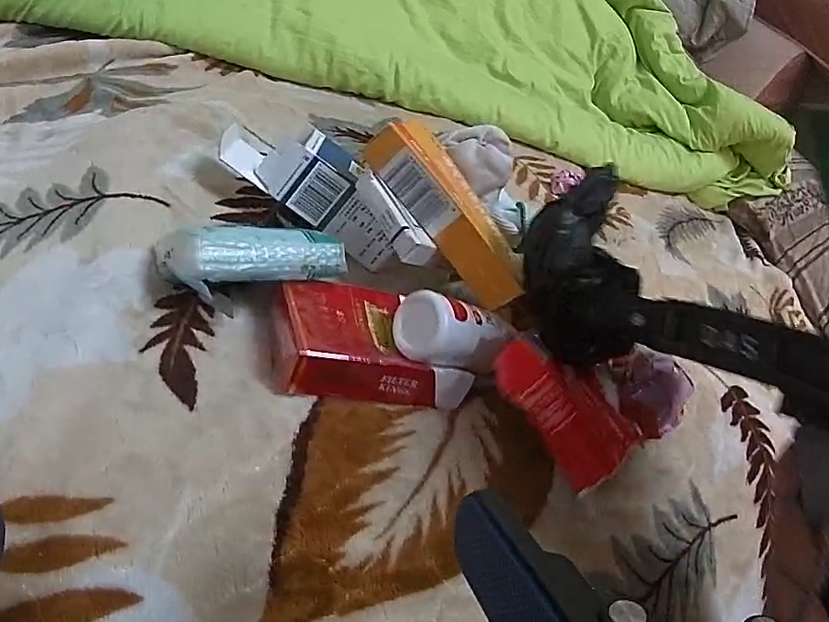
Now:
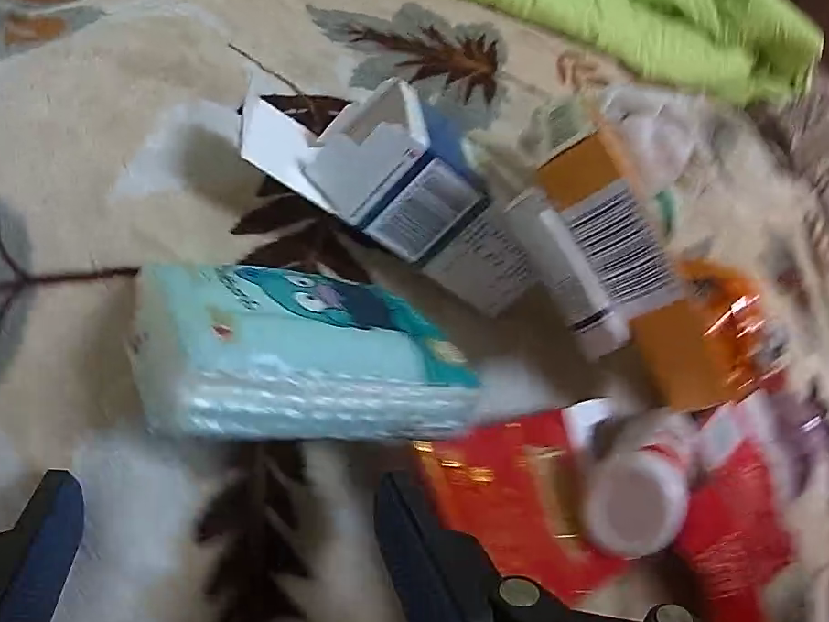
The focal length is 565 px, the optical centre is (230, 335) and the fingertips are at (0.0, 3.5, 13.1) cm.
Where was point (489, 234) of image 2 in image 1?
[359, 209]
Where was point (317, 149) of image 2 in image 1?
[261, 159]
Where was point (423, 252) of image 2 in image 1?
[320, 220]
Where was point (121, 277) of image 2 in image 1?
[151, 202]
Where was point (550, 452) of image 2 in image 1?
[381, 310]
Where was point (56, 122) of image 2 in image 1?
[133, 136]
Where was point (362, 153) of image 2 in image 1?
[282, 159]
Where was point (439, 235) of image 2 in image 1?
[328, 209]
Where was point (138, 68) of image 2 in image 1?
[180, 122]
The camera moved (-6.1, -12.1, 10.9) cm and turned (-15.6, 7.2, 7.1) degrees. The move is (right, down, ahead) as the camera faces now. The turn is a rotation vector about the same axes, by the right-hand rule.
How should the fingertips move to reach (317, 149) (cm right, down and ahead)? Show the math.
Match in image 1: (261, 159)
Lens distortion: small
Without the rotation = (261, 159) rotated by (15.6, -7.2, -7.1) degrees = (153, -30)
Parallax in y = -30 - 149 = -179 px
Pixels from centre = -30 - 335 = -365 px
Depth = (focal length × move down - pixels from centre × move ahead) / parallax = (565 × (-12.1) - (-365) × 10.9) / (-179) = (-6836.5 - (-3978.5)) / (-179) = -2858 / (-179) = 16.0 cm
Right of the camera ≈ 2.6 cm
Down from the camera ≈ -5.5 cm
From the fingertips = (right, down, depth) - fingertips = (2.6, -5.5, 16.0) - (0.0, 3.5, 13.1) = (2.6, -9.0, 2.9) cm
If I closed now, would that point be between the fingertips? no
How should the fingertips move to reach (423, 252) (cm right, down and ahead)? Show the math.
Match in image 1: (320, 220)
Lens distortion: small
Without the rotation = (320, 220) rotated by (15.6, -7.2, -7.1) degrees = (227, 41)
Parallax in y = 41 - 252 = -211 px
Pixels from centre = 41 - 335 = -294 px
Depth = (focal length × move down - pixels from centre × move ahead) / parallax = (565 × (-12.1) - (-294) × 10.9) / (-211) = (-6836.5 - (-3204.6)) / (-211) = -3631.9 / (-211) = 17.2 cm
Right of the camera ≈ 6.2 cm
Down from the camera ≈ -2.7 cm
From the fingertips = (right, down, depth) - fingertips = (6.2, -2.7, 17.2) - (0.0, 3.5, 13.1) = (6.2, -6.2, 4.1) cm
If I closed now, would that point be between the fingertips? no
